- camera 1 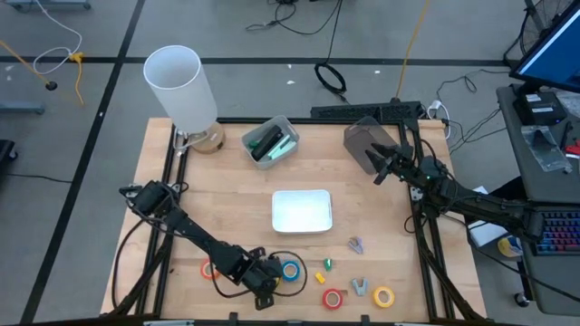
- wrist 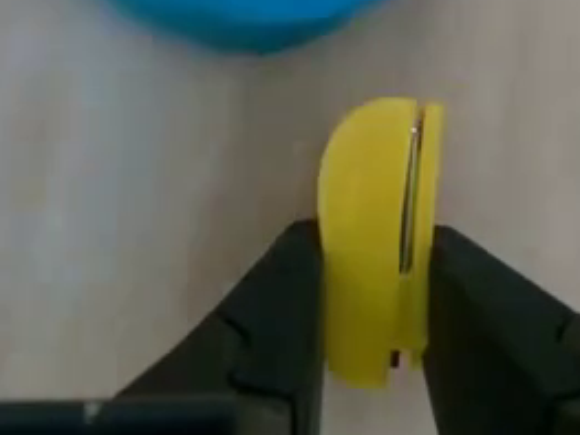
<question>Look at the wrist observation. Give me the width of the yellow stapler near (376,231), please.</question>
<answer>1.5 centimeters</answer>
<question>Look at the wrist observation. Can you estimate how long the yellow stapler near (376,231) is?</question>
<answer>3.8 centimeters</answer>
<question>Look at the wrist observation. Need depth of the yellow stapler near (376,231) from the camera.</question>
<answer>9.3 centimeters</answer>
